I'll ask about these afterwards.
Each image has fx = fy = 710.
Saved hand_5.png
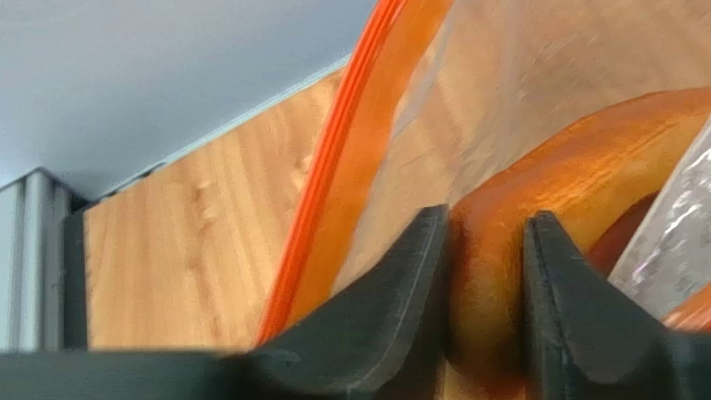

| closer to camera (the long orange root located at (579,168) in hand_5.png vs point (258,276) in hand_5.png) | long orange root located at (579,168) in hand_5.png |
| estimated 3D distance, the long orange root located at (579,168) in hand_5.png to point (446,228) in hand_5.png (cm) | 3.0 |
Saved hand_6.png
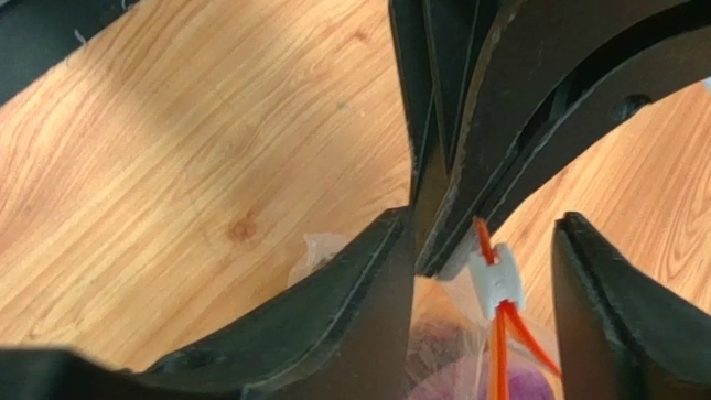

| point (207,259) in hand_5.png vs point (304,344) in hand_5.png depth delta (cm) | 38.4 |
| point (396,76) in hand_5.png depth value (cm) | 13.8 |
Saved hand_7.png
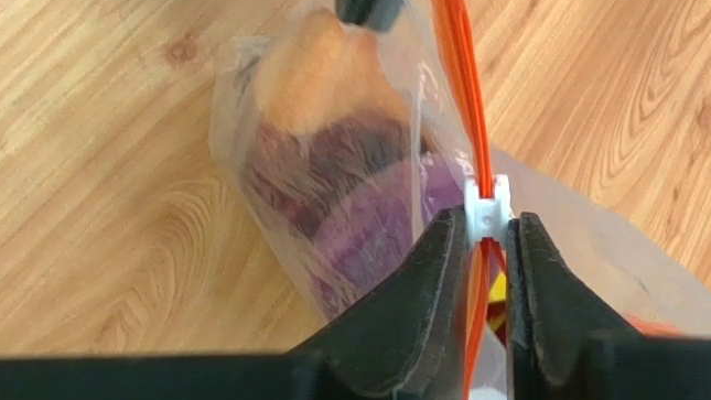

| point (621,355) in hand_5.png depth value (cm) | 7.5 |
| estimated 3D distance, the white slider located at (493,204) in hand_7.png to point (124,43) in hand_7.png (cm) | 24.8 |
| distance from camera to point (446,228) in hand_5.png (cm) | 13.7 |
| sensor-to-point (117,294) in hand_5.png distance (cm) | 49.0 |
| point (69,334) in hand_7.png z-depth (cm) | 33.5 |
